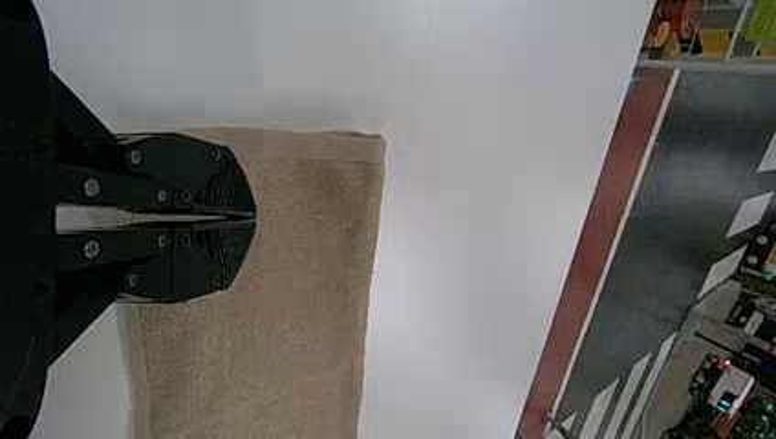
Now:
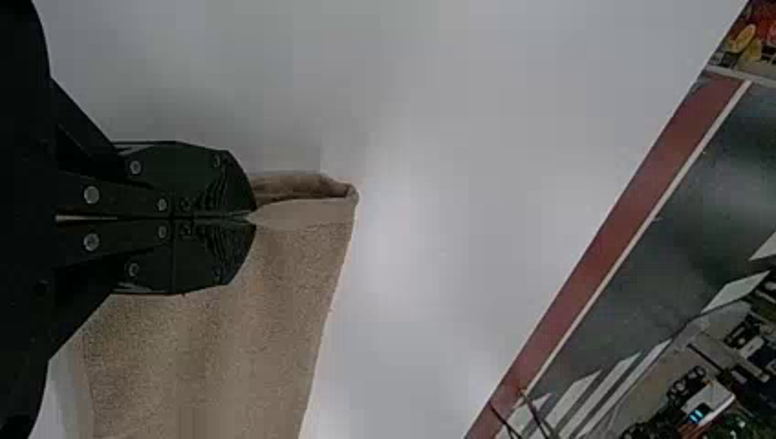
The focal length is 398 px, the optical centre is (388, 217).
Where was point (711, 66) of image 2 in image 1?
[641, 62]
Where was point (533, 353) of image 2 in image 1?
[550, 371]
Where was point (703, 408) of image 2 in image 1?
[728, 397]
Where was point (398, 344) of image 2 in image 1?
[438, 333]
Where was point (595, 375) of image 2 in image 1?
[615, 384]
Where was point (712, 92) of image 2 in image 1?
[649, 87]
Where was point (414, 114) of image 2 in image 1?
[424, 95]
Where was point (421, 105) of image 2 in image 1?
[429, 87]
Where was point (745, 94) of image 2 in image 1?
[677, 85]
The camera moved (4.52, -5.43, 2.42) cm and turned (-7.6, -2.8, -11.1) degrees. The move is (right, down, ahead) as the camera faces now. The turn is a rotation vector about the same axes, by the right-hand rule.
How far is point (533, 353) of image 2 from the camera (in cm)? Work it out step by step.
Match in image 1: (550, 371)
Lens distortion: small
Corrected for the turn = (550, 371) rotated by (7.6, 2.8, 11.1) degrees = (538, 344)
Shift in y = 344 - 353 = -9 px, too small to triangulate
Estimated depth ≈ 311.3 cm
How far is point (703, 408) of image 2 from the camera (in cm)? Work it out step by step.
Match in image 1: (728, 397)
Lens distortion: small
Corrected for the turn = (728, 397) rotated by (7.6, 2.8, 11.1) degrees = (705, 404)
Shift in y = 404 - 408 = -4 px, too small to triangulate
Estimated depth ≈ 714.1 cm
